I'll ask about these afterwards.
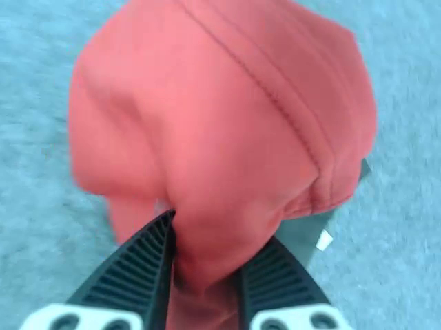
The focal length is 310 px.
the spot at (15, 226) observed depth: 10.1 inches
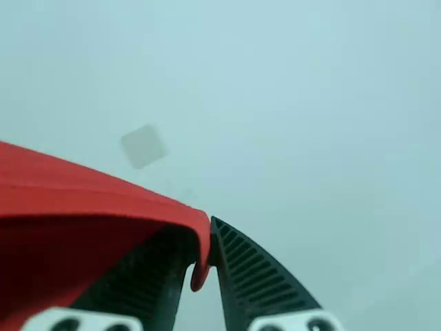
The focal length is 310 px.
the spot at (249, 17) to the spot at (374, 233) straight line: 15.7 inches
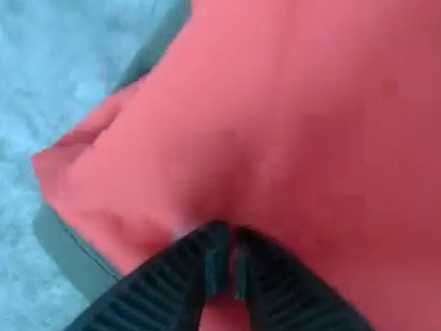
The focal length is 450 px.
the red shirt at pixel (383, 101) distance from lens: 5.5 inches
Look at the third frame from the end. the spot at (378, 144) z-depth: 14.3 inches
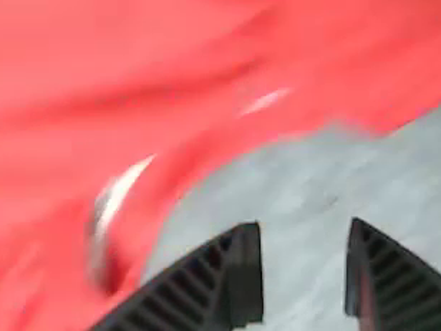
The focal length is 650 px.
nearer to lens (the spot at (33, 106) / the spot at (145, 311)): the spot at (145, 311)
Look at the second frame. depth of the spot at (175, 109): 19.2 inches
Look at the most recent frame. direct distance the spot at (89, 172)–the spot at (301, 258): 3.4 inches
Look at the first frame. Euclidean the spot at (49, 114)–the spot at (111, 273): 8.9 inches
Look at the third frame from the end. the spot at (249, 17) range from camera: 19.1 inches
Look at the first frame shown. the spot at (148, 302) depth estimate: 3.3 inches
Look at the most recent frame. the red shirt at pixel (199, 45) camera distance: 9.4 inches
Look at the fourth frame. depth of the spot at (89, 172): 10.0 inches
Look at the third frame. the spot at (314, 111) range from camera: 5.7 inches
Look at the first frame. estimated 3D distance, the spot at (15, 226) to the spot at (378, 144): 14.7 inches
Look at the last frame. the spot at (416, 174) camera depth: 9.2 inches
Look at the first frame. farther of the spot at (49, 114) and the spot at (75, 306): the spot at (49, 114)
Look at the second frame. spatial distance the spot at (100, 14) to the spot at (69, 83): 4.5 inches
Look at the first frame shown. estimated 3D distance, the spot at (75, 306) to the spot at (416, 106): 16.6 inches
